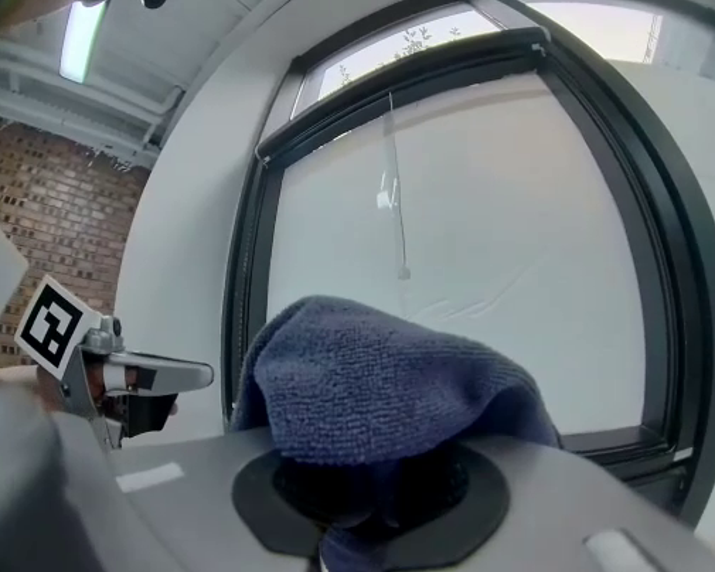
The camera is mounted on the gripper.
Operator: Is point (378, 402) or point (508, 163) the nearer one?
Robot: Point (378, 402).
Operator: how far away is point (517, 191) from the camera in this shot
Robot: 0.293 m.
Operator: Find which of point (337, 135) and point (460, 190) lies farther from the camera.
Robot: Point (337, 135).
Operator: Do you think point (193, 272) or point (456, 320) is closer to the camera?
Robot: Point (456, 320).
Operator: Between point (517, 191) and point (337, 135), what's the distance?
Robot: 0.508 m.
